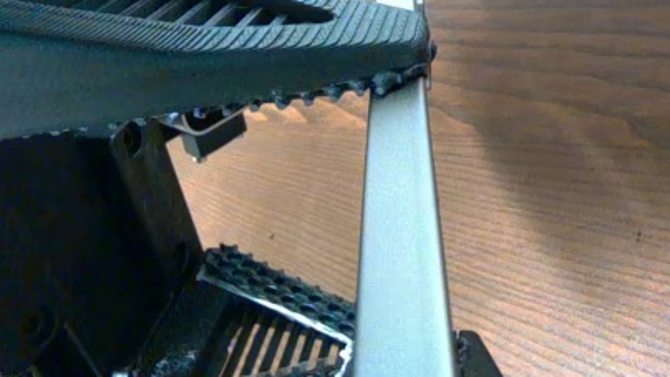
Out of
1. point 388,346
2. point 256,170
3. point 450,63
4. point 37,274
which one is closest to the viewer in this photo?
point 388,346

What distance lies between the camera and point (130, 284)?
0.145m

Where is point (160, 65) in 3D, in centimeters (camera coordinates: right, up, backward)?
(-2.2, 1.6, -7.2)

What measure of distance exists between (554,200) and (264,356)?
14.2 centimetres

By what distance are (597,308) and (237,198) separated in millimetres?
309

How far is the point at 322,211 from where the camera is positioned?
1.150 feet

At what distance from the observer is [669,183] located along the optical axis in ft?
0.608

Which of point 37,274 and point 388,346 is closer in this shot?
point 388,346

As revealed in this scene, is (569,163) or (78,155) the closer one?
(78,155)

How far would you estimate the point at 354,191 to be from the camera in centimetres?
33.1

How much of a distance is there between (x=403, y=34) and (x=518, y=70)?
199 millimetres

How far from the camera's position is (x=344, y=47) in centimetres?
7.6

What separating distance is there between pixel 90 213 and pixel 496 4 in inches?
9.14

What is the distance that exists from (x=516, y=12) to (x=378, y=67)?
22.1cm

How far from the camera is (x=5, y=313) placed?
4.19 inches

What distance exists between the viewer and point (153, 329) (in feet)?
0.502

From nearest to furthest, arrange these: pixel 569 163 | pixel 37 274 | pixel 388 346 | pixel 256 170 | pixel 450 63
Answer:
pixel 388 346 → pixel 37 274 → pixel 569 163 → pixel 450 63 → pixel 256 170

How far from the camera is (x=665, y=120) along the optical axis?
19.2 centimetres

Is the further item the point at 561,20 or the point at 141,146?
the point at 561,20

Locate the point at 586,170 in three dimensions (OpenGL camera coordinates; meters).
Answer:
(0.105, 0.008, -0.213)

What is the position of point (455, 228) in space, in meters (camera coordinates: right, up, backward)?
(0.060, -0.020, -0.260)

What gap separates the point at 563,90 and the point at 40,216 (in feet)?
0.675

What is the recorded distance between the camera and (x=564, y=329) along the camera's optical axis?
0.201 meters
